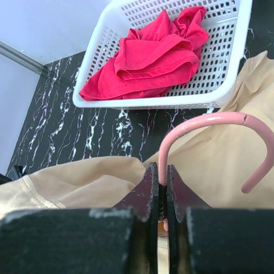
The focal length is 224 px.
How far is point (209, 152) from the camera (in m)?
0.353
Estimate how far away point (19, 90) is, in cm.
80.8
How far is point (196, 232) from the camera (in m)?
0.032
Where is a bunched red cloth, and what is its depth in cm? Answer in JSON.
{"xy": [146, 57], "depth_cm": 41.4}
